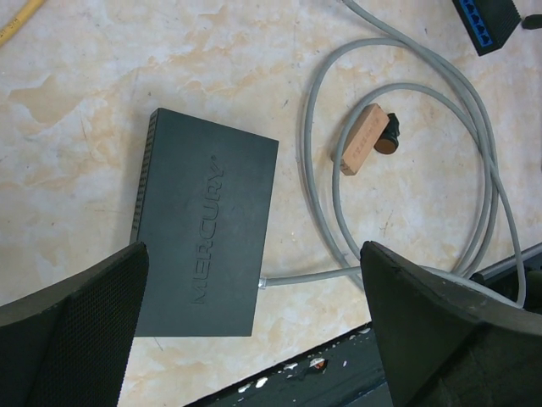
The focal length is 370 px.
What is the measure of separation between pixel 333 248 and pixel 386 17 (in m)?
0.256

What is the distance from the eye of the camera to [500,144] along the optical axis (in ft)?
1.672

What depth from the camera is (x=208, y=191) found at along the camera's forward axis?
27.0 cm

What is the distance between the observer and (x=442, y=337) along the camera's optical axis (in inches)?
3.46

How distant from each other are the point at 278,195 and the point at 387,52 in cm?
20.9

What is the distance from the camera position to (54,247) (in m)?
0.239

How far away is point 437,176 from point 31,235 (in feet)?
1.363

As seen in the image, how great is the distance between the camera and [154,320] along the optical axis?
25.1cm

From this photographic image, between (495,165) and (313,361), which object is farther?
(495,165)

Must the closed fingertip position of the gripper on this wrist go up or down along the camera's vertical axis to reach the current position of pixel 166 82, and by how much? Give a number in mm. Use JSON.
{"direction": "up", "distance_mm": 112}

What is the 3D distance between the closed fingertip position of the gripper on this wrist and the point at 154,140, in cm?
14.0

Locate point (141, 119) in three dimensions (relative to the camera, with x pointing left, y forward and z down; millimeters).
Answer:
(97, 268, -63)

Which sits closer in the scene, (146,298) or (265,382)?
(146,298)

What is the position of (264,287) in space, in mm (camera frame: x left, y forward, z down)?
(6, 306, 70)

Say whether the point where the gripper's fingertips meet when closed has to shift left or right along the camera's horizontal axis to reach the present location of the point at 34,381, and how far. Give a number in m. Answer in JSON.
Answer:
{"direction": "left", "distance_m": 0.040}

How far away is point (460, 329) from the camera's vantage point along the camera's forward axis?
0.080 meters

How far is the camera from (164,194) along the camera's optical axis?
0.254 m

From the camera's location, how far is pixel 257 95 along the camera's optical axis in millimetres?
318

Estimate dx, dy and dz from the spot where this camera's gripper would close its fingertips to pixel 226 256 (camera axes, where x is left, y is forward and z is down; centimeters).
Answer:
(2.8, 12.9, 2.1)

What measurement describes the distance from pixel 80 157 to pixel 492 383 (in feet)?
0.843

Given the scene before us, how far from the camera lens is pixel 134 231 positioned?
254 mm

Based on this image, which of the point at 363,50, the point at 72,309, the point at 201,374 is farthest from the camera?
the point at 363,50

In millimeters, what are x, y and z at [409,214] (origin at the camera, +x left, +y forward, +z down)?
(-155, 417, 13)

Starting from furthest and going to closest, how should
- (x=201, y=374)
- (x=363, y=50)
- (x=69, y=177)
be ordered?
(x=363, y=50), (x=201, y=374), (x=69, y=177)

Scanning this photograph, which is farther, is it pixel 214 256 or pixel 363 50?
pixel 363 50

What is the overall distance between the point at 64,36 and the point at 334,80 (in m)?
0.236
